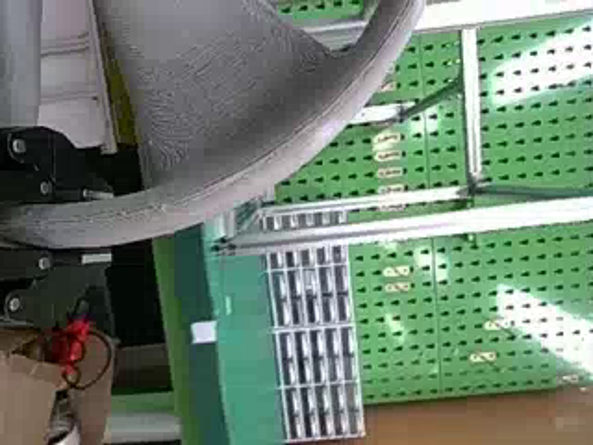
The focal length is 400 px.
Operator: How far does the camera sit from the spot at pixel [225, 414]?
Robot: That's 35.7 centimetres.
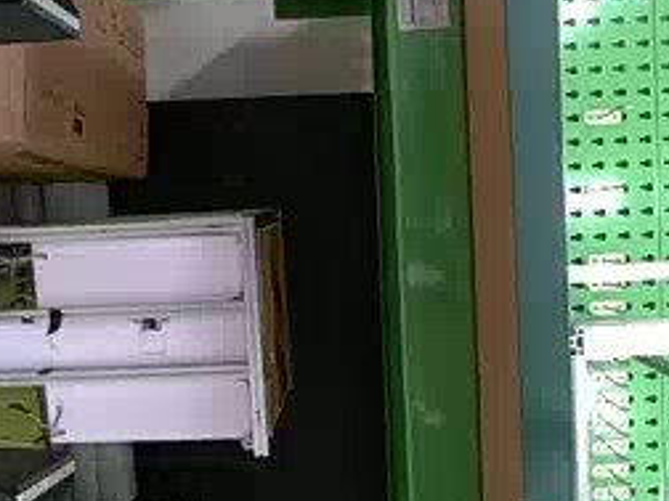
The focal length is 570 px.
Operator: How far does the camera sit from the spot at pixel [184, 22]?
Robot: That's 130.5 centimetres.
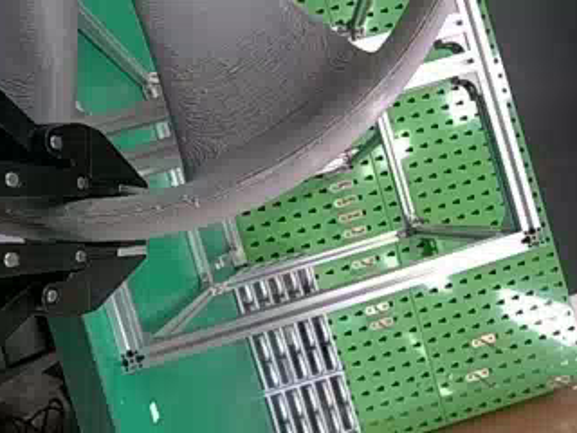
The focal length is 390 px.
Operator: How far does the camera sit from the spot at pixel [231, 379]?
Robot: That's 78.3 centimetres.
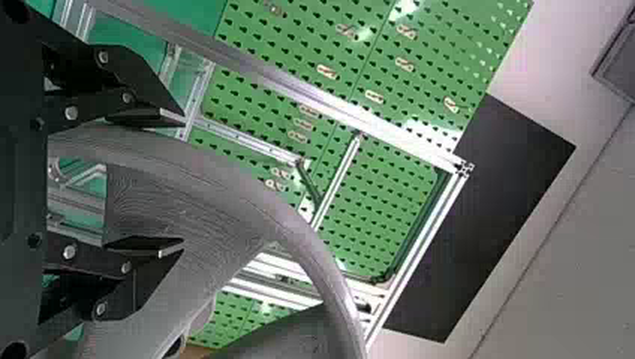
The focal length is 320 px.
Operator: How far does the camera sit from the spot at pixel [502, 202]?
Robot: That's 153.0 centimetres.
